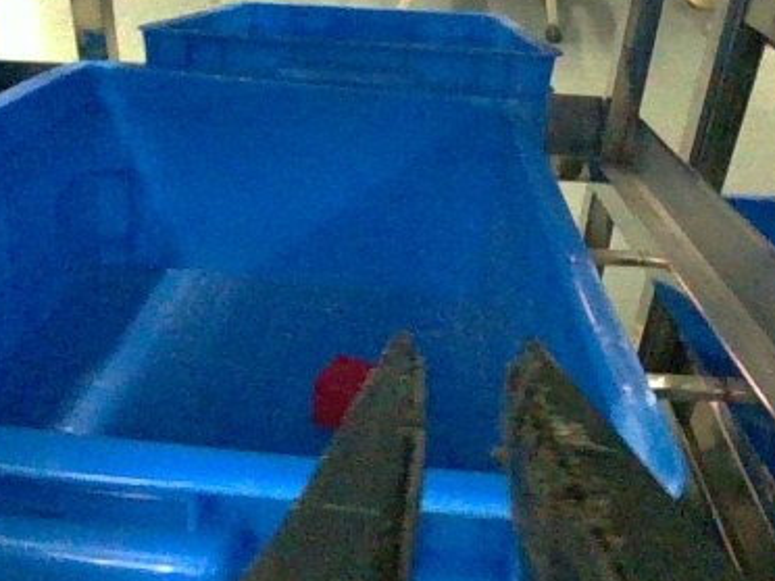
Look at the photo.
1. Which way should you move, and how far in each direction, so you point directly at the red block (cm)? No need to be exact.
The lateral and vertical move bringing the gripper in line with the red block is 4 centimetres to the left and 28 centimetres down.
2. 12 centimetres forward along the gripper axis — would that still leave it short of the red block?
yes
